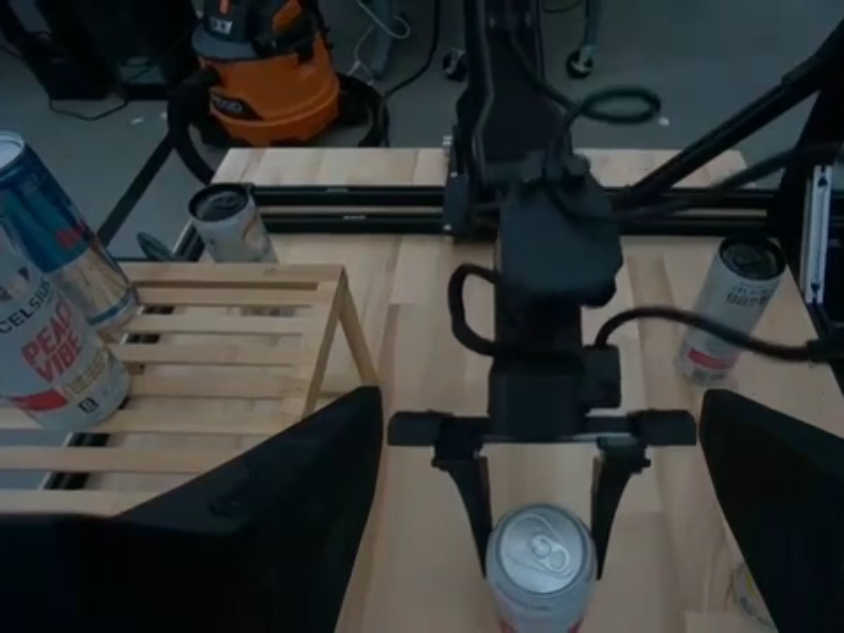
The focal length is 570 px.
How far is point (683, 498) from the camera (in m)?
0.506
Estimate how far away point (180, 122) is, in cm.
211.0
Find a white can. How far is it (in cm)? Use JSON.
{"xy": [540, 563], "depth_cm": 31.8}
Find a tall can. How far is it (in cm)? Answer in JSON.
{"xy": [16, 334], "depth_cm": 29.2}
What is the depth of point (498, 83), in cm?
35.7
